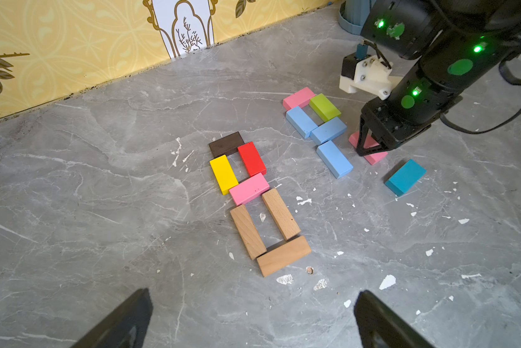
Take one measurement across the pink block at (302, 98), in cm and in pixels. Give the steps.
True span: about 6.5 cm
Opposite edges: (285, 108), (313, 93)
Apparent span = sqrt((313 - 285)^2 + (108 - 93)^2) = 32 px
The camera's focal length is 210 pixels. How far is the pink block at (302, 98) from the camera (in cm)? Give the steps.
Distance = focal length * true span / apparent span = 210 * 6.5 / 32 = 42.7 cm
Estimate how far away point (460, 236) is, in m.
0.302
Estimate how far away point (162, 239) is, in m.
0.321
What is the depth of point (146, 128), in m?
0.417
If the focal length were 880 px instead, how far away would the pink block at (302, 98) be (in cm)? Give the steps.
Distance = focal length * true span / apparent span = 880 * 6.5 / 32 = 178.8 cm
